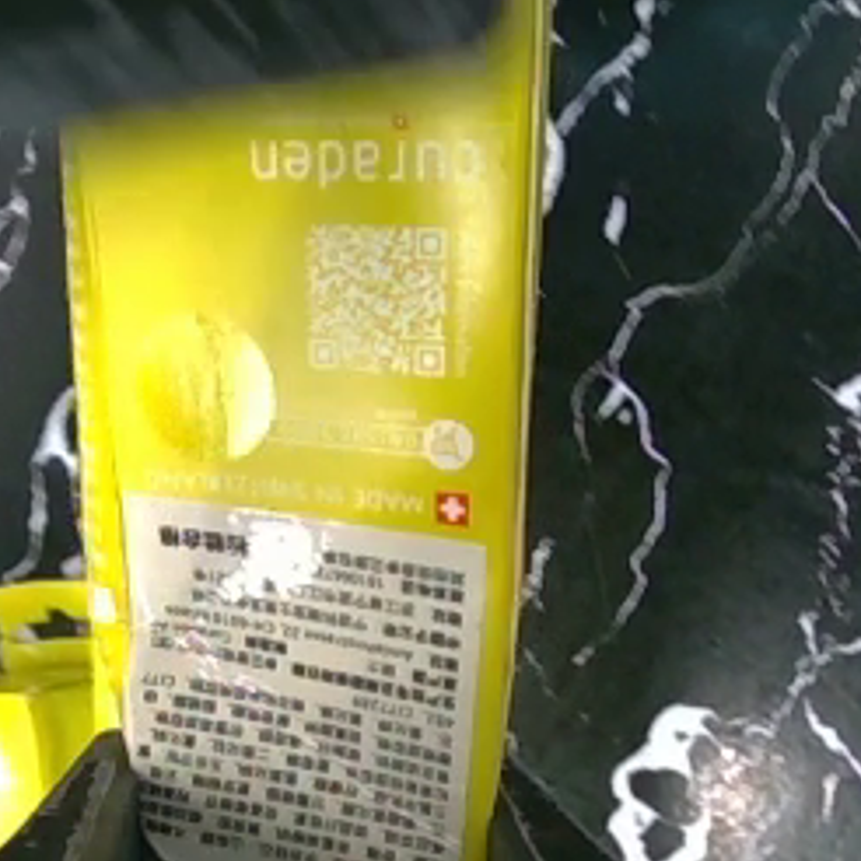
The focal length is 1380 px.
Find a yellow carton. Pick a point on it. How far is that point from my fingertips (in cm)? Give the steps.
Where the fingertips would meet: pixel (315, 781), depth ≈ 14.9 cm
Yellow carton: pixel (299, 264), depth ≈ 10.9 cm
Forward = object depth - fingertip depth = 10.9 - 14.9 = -4.0 cm
Right of the fingertips ≈ -0.1 cm
Down from the fingertips ≈ -4.6 cm
Distance = √(forward² + right² + down²) = √((-4.0)² + (-0.1)² + (-4.6)²) = 6.1 cm
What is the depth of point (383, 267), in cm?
10.7
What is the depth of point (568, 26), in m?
0.323
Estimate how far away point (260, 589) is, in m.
0.118
